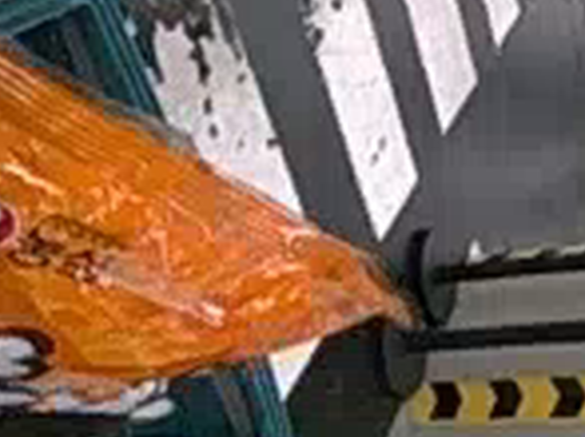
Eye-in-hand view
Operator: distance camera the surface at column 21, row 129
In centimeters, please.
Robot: It's 17.6 cm away.
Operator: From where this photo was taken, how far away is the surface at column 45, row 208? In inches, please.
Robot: Close to 7.4 in.
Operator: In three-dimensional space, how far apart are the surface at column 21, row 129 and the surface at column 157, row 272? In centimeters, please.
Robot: I'd say 5.7 cm.
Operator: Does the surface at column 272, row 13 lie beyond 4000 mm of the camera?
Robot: No
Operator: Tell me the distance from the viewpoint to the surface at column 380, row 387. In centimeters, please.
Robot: Approximately 249.3 cm.
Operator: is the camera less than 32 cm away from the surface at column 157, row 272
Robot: Yes
